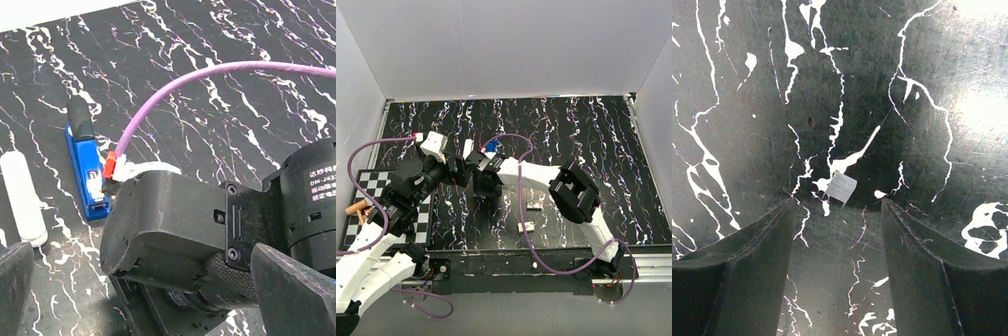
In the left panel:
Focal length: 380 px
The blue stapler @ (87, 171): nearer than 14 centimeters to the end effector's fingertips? no
